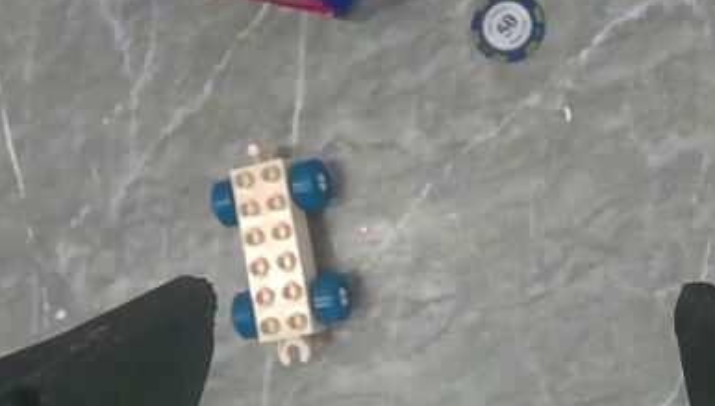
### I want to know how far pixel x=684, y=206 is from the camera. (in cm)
roughly 39.8cm

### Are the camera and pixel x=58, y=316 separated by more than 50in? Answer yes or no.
no

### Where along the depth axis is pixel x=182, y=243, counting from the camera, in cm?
roughly 49.5cm

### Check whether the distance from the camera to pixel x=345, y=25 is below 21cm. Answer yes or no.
no

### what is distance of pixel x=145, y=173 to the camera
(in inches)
roughly 19.9in

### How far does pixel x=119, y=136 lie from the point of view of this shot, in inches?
roughly 20.2in

